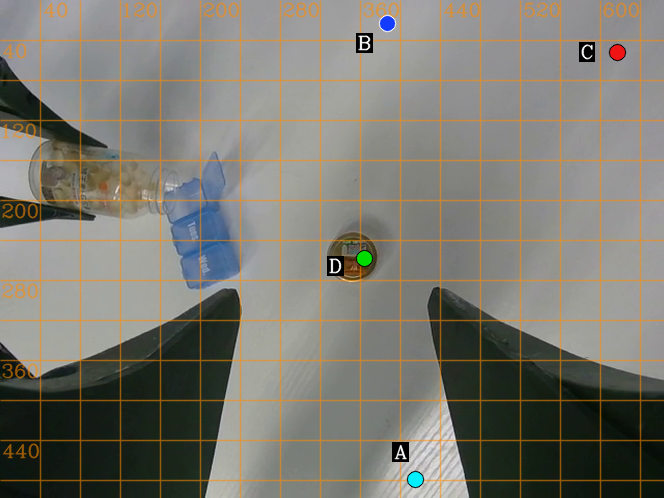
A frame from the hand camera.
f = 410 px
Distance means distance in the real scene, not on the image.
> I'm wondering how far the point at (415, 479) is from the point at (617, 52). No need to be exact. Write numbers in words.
Thirty-three centimetres.
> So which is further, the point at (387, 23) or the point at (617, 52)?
The point at (387, 23).
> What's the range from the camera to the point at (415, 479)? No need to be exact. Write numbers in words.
Twenty-nine centimetres.
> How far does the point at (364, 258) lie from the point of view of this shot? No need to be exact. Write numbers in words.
Thirty centimetres.
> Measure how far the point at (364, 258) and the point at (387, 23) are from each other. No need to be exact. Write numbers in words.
Nineteen centimetres.
